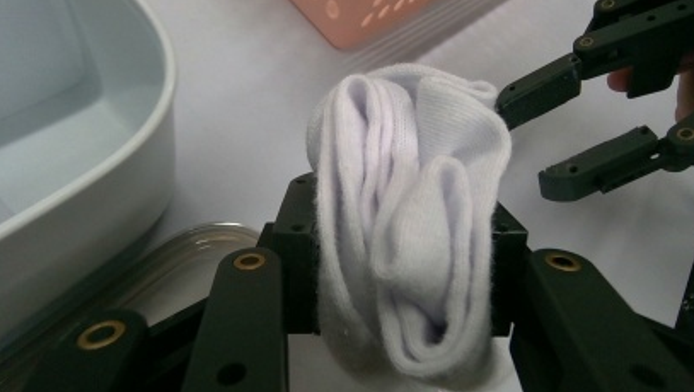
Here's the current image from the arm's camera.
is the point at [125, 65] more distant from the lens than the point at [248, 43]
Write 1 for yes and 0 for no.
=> 0
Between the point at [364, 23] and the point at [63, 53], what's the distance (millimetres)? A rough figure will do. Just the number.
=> 142
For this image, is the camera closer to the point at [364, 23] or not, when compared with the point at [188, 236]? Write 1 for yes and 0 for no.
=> 0
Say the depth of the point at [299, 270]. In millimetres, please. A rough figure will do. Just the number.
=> 78
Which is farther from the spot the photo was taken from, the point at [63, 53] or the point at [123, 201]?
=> point at [63, 53]
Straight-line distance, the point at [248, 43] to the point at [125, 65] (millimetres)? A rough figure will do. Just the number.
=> 84
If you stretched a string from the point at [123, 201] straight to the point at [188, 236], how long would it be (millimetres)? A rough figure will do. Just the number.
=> 57
